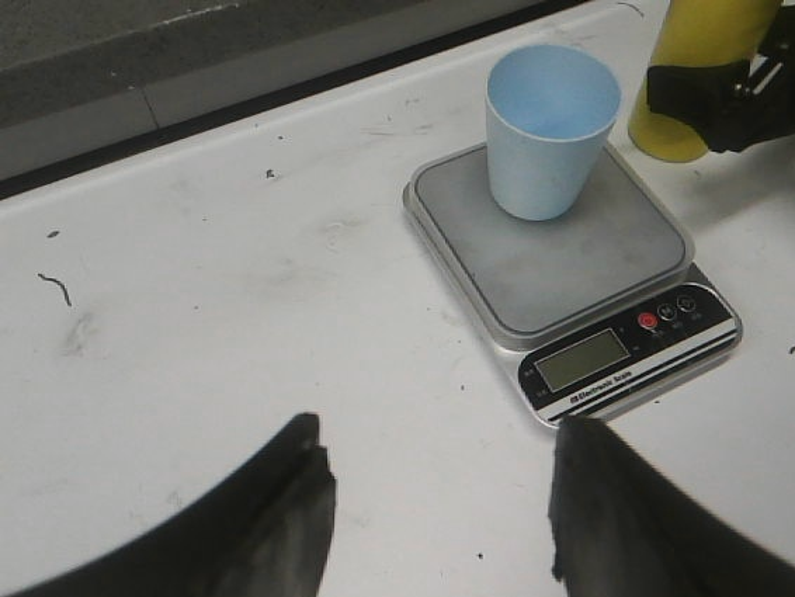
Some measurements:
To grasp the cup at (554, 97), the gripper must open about 6.6 cm.
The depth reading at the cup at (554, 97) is 41.5 cm.
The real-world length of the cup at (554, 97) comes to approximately 9.8 cm.
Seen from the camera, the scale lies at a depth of 40.6 cm.
